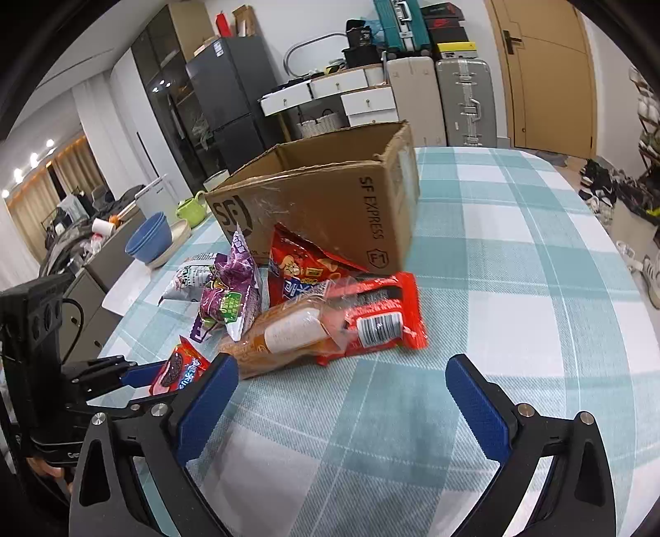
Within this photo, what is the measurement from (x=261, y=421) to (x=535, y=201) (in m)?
0.434

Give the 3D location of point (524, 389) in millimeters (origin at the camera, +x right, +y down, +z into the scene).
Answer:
(130, 74, 135)

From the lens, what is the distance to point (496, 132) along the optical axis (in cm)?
132.0

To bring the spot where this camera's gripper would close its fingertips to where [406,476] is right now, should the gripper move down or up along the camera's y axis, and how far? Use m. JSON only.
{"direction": "down", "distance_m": 0.083}

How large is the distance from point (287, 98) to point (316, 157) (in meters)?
1.942

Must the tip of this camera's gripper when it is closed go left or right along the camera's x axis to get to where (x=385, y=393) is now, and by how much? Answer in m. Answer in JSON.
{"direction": "right", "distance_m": 0.030}

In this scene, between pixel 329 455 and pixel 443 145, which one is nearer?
pixel 329 455

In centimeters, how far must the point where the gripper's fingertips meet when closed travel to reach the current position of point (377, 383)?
6.4

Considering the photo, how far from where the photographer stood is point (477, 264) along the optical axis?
23.0 cm

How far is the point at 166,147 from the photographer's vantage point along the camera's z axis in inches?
99.18

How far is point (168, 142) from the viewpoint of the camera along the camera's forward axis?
2.511 m

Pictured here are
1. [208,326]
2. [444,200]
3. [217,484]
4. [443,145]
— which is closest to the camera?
[217,484]

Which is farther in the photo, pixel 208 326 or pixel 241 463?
pixel 208 326

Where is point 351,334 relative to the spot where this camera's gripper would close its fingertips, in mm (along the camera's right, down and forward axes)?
(6, -1, 50)

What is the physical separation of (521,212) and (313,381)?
329 millimetres

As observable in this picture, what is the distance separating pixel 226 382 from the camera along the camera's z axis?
9.6cm

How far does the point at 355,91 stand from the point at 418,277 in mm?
1961

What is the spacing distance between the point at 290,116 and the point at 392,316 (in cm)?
262.8

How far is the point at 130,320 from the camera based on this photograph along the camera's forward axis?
345 mm

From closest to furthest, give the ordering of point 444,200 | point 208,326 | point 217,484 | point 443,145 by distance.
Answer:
point 217,484
point 208,326
point 444,200
point 443,145

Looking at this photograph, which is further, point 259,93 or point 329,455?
point 259,93

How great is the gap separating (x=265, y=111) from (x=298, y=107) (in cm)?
39.4

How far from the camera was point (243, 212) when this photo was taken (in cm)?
25.8

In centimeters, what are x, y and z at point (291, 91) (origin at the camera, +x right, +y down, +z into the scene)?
(-41.2, -159.3, 160.4)

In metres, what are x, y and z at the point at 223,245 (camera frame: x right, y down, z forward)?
(-0.211, -0.071, 0.413)

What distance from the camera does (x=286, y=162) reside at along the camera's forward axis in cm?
37.5

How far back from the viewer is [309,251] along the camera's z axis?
216 millimetres
